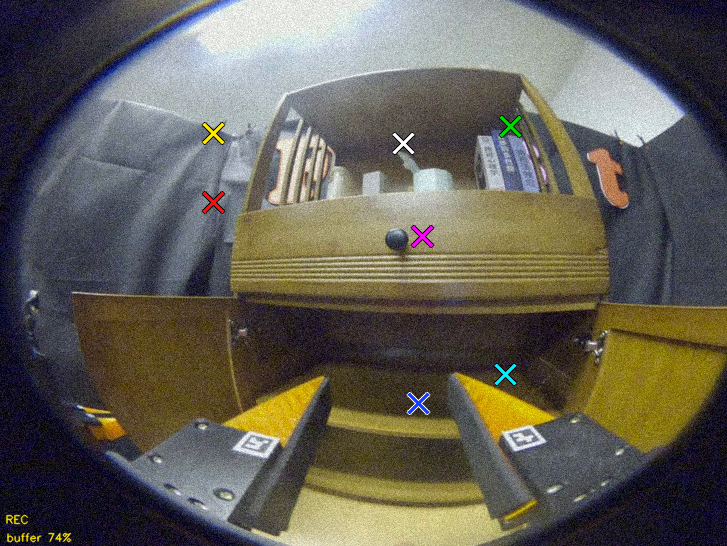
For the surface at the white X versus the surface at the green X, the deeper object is the surface at the white X.
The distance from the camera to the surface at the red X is 75.1 centimeters.
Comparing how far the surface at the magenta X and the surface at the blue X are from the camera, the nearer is the surface at the magenta X.
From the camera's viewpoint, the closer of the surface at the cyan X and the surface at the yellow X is the surface at the cyan X.
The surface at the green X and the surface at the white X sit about 37.3 centimeters from each other.
